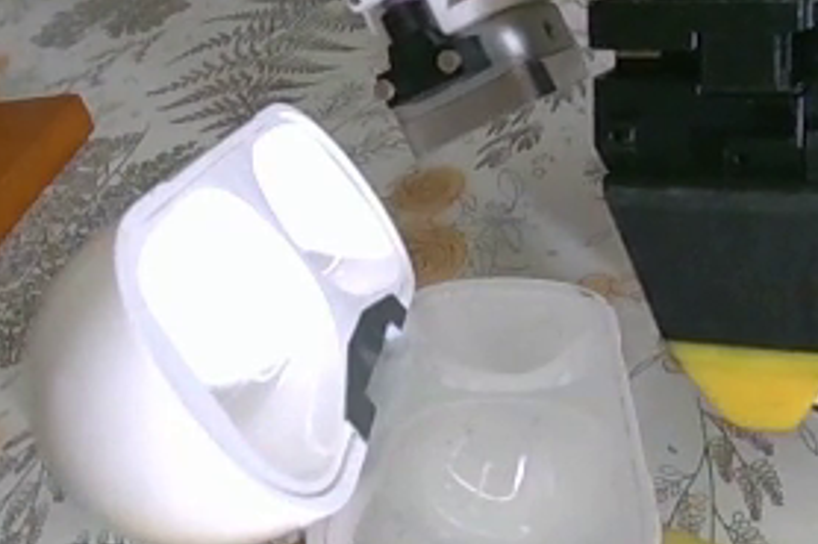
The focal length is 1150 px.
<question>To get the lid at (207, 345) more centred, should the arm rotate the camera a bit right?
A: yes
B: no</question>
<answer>B</answer>
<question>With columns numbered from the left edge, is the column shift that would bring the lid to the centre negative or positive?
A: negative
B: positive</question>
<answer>B</answer>
